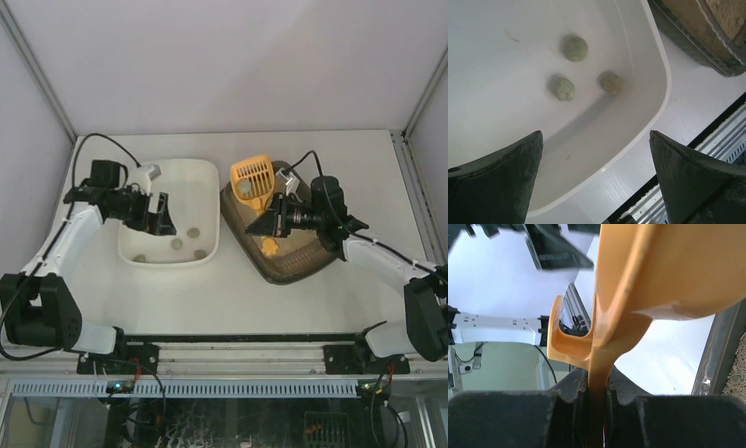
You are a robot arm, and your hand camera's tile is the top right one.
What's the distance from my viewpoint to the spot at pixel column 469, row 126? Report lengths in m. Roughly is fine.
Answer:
It's 0.23 metres away.
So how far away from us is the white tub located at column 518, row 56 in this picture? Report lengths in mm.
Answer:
About 234 millimetres from the camera.
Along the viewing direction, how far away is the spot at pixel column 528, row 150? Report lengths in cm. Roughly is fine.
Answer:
The camera is 12 centimetres from the spot at pixel column 528, row 150.
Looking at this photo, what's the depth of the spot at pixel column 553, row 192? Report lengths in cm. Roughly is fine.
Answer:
Roughly 22 centimetres.
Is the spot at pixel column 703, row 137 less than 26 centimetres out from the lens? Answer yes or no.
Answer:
no
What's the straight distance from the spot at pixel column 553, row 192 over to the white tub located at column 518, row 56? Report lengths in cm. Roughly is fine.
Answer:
Around 18 centimetres.
